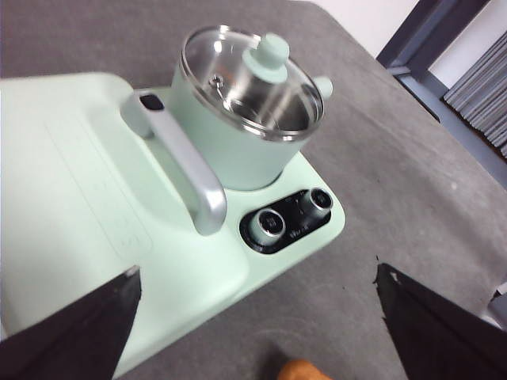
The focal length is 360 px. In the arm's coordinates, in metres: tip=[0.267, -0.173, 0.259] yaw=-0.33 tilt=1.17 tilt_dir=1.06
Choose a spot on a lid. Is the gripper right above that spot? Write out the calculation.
Lid: at (243, 75)
Where the gripper would land: below the image
Offset right in the image ≈ 0.011 m
Offset up in the image ≈ 0.265 m
Image right, in the arm's axes = (cos(yaw), sin(yaw)) = (cos(-0.33), sin(-0.33)) = (0.946, -0.324)
Image up, in the arm's axes = (-sin(yaw), cos(yaw)) = (0.324, 0.946)
Move = offset right × image right + offset up × image up = 0.011 × (0.946, -0.324) + 0.265 × (0.324, 0.946) = (0.096, 0.247) m
Target = tip + move = (0.267, -0.173) + (0.096, 0.247) = (0.363, 0.074) m
Length of the move = √(0.096² + 0.247²) = 0.265 m
Lined up (within 0.02 m)? 0.265 ≥ 0.02, so no
